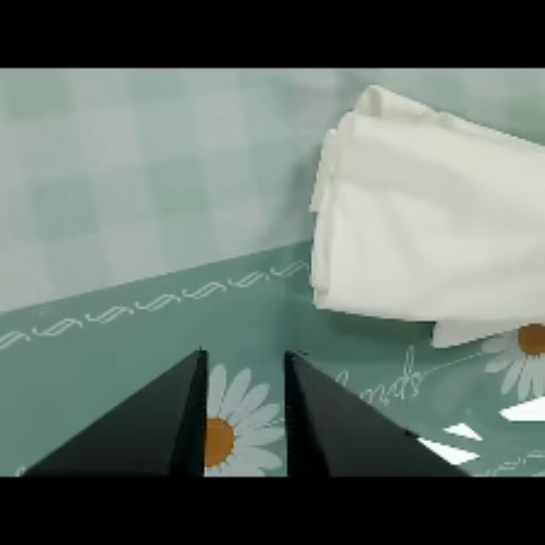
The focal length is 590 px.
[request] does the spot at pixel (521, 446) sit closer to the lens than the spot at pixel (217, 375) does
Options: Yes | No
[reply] No
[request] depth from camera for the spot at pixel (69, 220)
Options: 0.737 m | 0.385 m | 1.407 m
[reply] 0.385 m
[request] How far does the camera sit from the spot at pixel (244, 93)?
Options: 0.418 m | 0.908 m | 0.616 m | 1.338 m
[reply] 0.418 m
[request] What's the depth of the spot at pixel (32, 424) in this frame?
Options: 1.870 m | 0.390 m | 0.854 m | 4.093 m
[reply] 0.390 m
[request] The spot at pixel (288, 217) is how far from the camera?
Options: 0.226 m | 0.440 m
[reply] 0.440 m
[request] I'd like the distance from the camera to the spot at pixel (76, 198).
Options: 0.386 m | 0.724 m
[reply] 0.386 m
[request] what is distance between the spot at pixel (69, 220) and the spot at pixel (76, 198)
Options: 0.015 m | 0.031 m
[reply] 0.015 m
